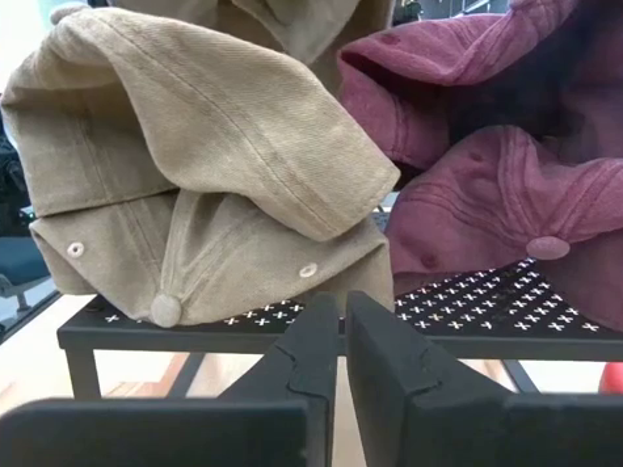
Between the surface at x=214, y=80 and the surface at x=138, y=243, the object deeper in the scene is the surface at x=138, y=243.
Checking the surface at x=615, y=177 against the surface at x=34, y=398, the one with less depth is the surface at x=615, y=177.
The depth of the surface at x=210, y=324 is 230 mm.
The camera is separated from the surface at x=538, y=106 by 266 mm.
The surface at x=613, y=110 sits 231 mm from the camera.
